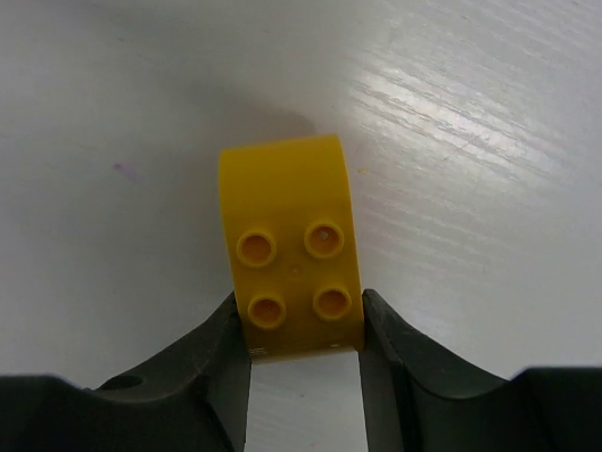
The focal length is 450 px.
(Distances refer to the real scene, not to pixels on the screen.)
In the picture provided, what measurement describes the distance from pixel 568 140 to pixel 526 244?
1.43 inches

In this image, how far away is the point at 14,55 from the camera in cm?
13.5

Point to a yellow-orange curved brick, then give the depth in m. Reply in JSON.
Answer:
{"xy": [289, 237], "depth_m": 0.110}

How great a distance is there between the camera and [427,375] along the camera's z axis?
0.07 metres

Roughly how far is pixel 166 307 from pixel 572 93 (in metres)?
0.15

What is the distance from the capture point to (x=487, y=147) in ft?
0.46

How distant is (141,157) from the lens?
0.14 m

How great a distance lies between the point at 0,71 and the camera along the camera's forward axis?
0.14m

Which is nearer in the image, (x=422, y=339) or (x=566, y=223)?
(x=422, y=339)

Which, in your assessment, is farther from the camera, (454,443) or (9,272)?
(9,272)

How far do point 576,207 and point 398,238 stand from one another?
6.1 cm

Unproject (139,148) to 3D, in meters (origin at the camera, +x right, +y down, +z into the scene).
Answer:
(-0.051, -0.025, 0.143)

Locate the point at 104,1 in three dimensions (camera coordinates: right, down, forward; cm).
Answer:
(-5.7, -6.5, 13.0)

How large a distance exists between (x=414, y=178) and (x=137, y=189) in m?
0.09

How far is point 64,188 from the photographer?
148mm

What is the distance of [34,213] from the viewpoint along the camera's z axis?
5.93 inches

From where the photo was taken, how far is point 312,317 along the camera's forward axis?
115 mm

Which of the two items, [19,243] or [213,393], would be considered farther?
[19,243]
